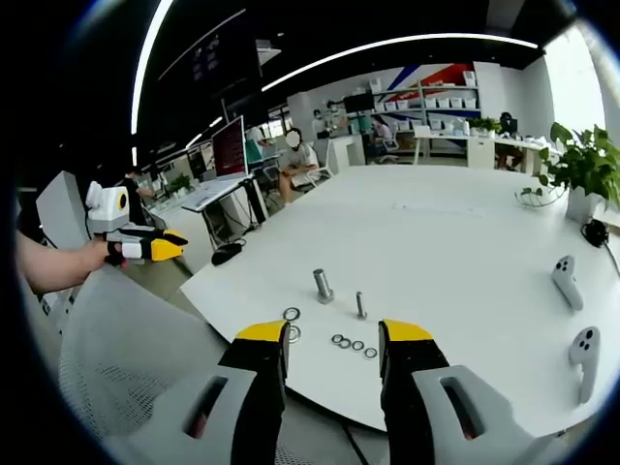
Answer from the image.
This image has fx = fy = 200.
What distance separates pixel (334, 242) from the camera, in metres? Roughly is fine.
Pixel (334, 242) is at a depth of 0.54 metres.

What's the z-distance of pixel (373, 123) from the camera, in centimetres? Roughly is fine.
Pixel (373, 123) lies at roughly 399 centimetres from the camera.

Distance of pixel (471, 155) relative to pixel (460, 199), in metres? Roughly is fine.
The distance from pixel (460, 199) to pixel (471, 155) is 2.39 metres.

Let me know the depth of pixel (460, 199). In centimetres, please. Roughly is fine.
Pixel (460, 199) sits 60 centimetres from the camera.

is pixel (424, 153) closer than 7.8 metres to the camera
yep

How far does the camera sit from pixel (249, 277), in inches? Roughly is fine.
Pixel (249, 277) has a depth from the camera of 19 inches.

